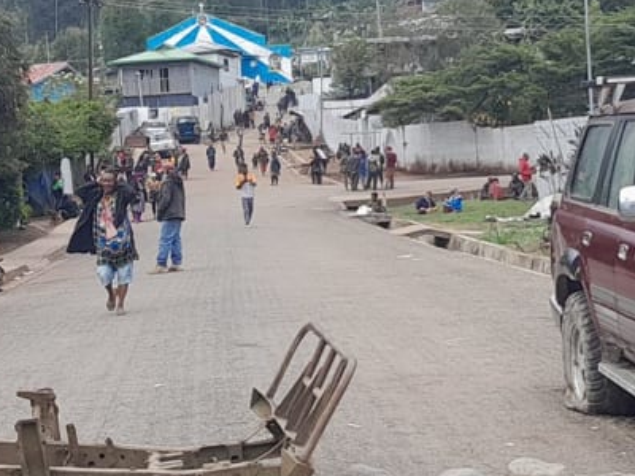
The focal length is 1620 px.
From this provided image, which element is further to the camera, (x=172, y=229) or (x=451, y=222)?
(x=451, y=222)

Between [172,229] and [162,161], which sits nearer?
[172,229]

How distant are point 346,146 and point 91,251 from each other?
51762 millimetres

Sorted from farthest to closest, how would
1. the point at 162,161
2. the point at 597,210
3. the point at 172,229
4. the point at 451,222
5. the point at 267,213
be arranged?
the point at 267,213 → the point at 451,222 → the point at 162,161 → the point at 172,229 → the point at 597,210

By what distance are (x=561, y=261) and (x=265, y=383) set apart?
278cm

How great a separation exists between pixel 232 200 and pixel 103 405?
4823 cm

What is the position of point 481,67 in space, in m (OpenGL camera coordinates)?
(6.52, 6.78, -63.96)

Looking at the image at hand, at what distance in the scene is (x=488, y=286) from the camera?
68.0 ft

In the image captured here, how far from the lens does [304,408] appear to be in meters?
7.85

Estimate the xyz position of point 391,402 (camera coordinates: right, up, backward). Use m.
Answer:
(0.50, -1.11, -10.87)

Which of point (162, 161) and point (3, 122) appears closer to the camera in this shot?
point (162, 161)

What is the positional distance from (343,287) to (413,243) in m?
12.4

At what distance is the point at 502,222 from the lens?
119 ft

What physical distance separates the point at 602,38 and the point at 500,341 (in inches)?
1966

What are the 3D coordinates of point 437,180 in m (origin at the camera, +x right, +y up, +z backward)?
(4.88, 2.36, -65.61)

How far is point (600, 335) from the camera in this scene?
31.3ft

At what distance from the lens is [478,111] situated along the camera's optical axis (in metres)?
64.8

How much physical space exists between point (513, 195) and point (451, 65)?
65.1 ft

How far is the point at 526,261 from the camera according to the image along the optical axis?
25.1 metres

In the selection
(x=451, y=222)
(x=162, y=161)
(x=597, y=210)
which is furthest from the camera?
(x=451, y=222)

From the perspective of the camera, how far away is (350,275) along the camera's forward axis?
23.9 m

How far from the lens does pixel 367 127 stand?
3033 inches

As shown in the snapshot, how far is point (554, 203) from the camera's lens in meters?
11.2
